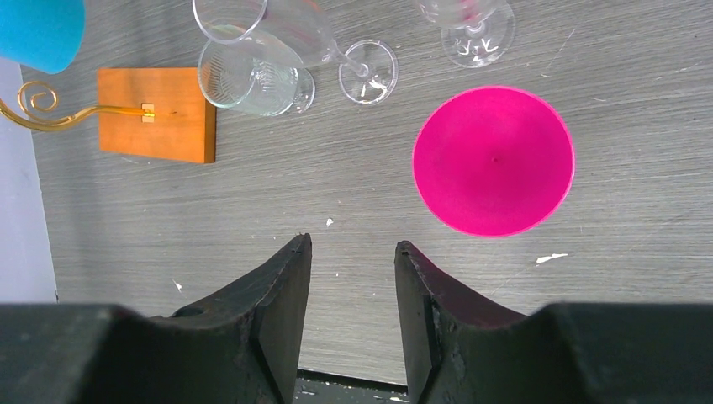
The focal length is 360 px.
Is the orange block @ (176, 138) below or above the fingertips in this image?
above
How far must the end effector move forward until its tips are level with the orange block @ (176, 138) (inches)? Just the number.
11.4
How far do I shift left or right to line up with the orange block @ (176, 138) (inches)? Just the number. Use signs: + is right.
-9.4
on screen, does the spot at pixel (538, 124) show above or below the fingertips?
above
